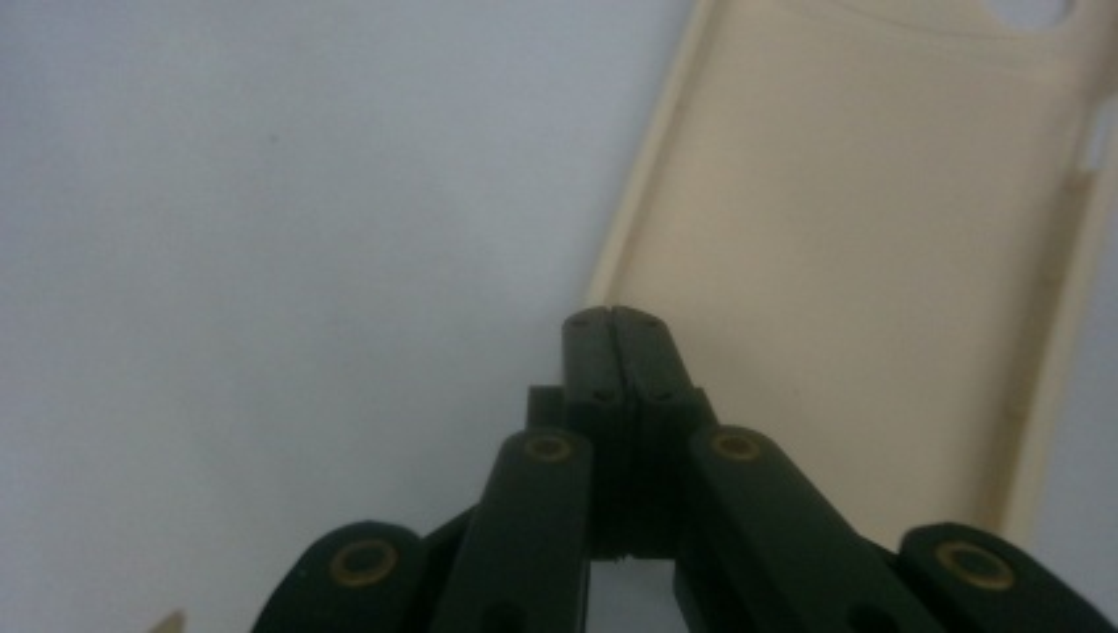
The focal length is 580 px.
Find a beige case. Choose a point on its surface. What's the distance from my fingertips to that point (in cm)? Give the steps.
Where the fingertips would meet: at (603, 350), depth: about 11.2 cm
Beige case: at (868, 204), depth: about 11.8 cm
Ahead = object depth - fingertip depth = 11.8 - 11.2 = 0.6 cm
Right of the fingertips: about 5.5 cm
Down from the fingertips: about -3.0 cm
Straight-line distance = sqrt(ahead^2 + right^2 + down^2) = sqrt(0.6^2 + 5.5^2 + (-3.0)^2) = 6.3 cm
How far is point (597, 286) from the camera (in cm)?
10.9
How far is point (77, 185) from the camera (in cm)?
13.7
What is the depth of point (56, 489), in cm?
12.5
